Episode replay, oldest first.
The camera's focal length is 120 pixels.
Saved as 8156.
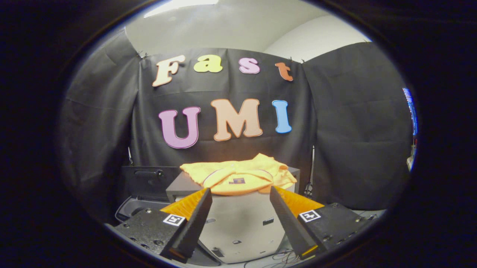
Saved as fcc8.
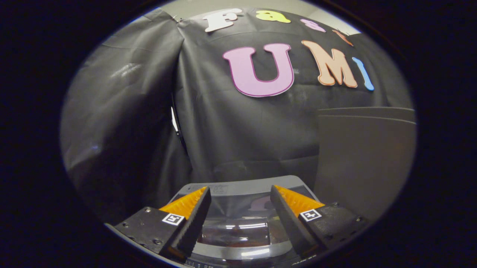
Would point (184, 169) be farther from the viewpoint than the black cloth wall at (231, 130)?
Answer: Nope
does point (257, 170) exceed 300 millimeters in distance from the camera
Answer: Yep
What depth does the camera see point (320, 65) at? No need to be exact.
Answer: 360 millimeters
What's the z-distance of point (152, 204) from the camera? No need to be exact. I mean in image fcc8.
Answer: 261 millimeters
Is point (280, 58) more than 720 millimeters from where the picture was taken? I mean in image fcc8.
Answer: Nope
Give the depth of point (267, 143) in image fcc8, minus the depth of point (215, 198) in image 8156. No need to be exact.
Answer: 258 millimeters
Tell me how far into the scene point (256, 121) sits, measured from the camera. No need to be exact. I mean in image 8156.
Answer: 807 millimeters
